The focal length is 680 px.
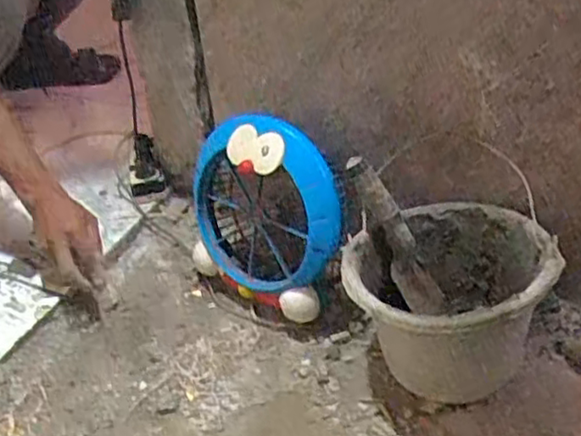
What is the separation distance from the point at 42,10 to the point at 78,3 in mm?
93

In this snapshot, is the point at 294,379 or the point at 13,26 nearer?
the point at 294,379

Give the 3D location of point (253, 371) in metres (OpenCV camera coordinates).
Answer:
(-0.047, 0.194, 0.854)

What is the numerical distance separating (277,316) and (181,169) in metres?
0.307

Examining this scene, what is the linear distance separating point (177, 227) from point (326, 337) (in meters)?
0.314

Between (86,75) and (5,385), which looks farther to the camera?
(86,75)

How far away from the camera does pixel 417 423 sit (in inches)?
30.54

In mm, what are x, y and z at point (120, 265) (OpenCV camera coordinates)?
(-250, 71, 987)

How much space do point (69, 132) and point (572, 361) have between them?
934 mm

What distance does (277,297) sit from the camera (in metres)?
0.878

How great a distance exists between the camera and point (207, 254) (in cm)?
95.2

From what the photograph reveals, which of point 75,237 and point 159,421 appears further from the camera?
point 75,237

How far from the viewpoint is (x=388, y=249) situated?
82.3cm

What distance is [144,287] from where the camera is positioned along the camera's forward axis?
957 mm

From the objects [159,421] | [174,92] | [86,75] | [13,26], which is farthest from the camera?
[86,75]

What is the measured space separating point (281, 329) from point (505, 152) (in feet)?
1.192

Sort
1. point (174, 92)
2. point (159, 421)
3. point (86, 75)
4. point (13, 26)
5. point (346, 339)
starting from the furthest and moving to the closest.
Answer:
point (86, 75)
point (13, 26)
point (174, 92)
point (346, 339)
point (159, 421)

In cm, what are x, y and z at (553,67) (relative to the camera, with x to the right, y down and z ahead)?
(28.2, -16.2, 73.6)

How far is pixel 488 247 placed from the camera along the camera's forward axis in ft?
2.865

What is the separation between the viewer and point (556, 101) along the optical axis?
2.487ft

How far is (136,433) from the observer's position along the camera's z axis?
78.7 cm

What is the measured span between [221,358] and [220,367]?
0.015m

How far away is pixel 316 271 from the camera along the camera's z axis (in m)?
0.876
